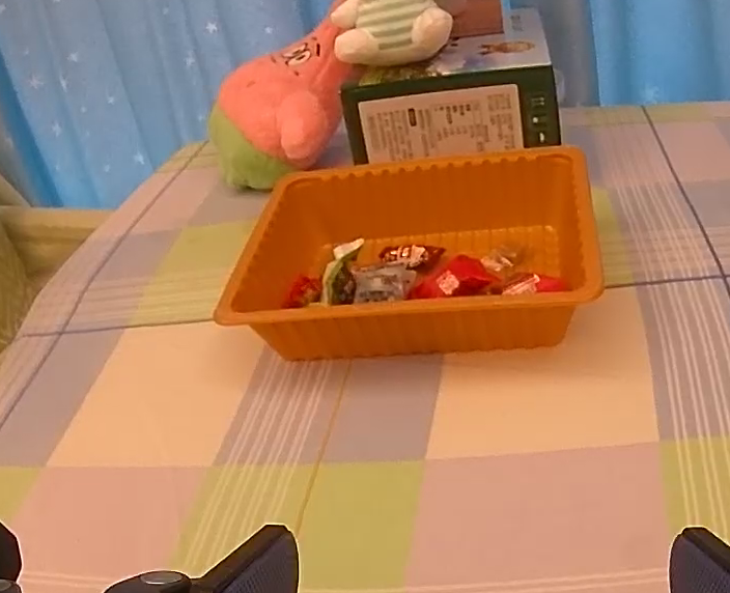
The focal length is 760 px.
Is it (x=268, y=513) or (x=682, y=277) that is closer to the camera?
(x=268, y=513)

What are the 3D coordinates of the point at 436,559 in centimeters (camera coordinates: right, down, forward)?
(3.8, 14.6, 41.5)

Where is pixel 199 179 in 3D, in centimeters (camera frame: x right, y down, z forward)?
(-20.9, -14.6, 95.4)

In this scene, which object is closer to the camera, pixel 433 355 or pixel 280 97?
pixel 433 355

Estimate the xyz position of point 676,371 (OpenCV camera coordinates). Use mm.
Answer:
(211, 50, 498)

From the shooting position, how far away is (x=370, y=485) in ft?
1.556

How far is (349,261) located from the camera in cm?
65.0

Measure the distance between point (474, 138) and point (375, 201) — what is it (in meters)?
0.122

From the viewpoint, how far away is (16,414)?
0.620m

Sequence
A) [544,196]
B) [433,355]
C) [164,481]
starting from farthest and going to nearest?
[544,196]
[433,355]
[164,481]

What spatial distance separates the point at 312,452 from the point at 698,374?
0.874 feet

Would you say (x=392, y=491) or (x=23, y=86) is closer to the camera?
(x=392, y=491)

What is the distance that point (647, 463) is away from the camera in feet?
1.436

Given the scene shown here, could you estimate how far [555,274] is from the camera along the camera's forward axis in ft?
2.015

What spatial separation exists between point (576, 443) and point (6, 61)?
1464 mm

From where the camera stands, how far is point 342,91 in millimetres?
732

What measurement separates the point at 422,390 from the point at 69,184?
1304 mm

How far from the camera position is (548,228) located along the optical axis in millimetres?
669

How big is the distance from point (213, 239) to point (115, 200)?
0.873 meters

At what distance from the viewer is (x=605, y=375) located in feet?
1.677

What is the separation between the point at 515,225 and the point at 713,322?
208mm

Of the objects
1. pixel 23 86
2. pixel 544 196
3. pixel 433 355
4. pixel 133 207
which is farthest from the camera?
pixel 23 86

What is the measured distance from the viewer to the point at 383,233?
710 millimetres
